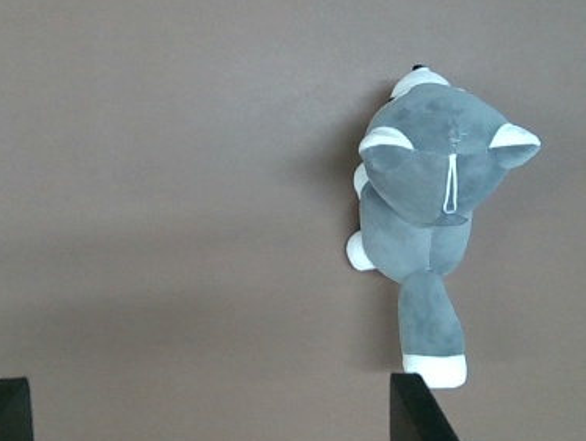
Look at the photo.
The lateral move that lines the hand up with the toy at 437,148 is 156mm right.
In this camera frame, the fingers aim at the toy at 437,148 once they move up.
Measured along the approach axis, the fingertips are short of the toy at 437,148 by 304mm.
